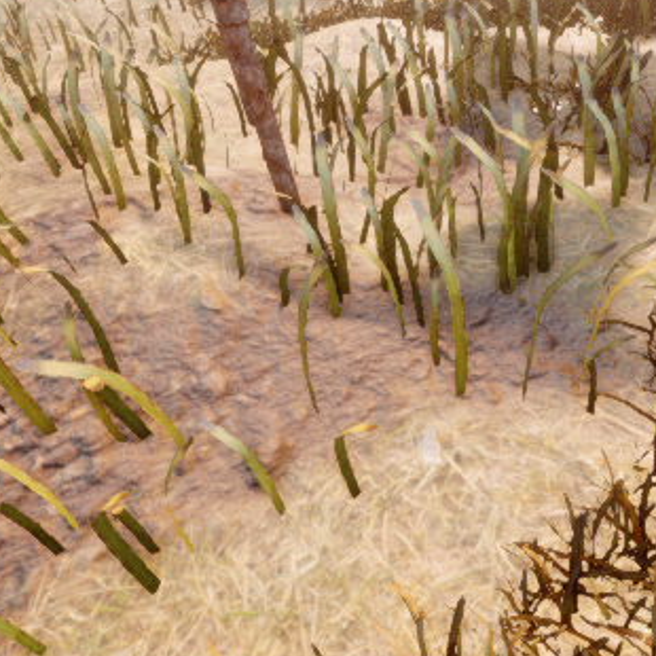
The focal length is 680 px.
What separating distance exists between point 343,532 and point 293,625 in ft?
1.38

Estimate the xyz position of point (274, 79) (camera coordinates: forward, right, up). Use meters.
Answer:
(5.74, -0.45, 2.16)

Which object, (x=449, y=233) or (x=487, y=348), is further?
(x=449, y=233)

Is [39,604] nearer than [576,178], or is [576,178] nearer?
[39,604]

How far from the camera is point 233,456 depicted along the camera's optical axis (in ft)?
11.9

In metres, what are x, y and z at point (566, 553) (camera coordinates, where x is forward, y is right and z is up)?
(2.89, 1.03, -0.95)

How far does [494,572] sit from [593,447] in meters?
0.81

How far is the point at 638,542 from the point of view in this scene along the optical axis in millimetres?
2682

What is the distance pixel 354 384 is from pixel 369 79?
4.62 m

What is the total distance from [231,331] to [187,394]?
506mm

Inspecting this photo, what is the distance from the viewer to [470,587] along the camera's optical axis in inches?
114

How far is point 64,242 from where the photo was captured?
4863mm

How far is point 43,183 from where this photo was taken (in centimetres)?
584

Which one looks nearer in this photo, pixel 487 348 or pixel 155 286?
pixel 487 348

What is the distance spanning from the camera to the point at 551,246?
14.7ft

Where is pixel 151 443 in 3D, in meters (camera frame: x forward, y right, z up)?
(3.79, -0.90, -0.58)

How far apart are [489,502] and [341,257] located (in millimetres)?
1805

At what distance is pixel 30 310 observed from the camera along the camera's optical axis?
4.52 m

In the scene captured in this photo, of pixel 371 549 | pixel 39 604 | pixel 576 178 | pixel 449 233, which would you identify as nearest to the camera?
pixel 371 549

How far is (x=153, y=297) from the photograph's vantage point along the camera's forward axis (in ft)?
14.2

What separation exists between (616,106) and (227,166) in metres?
3.07

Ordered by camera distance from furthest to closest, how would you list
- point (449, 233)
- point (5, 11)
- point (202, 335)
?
point (5, 11) > point (449, 233) > point (202, 335)

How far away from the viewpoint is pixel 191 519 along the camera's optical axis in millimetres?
3448
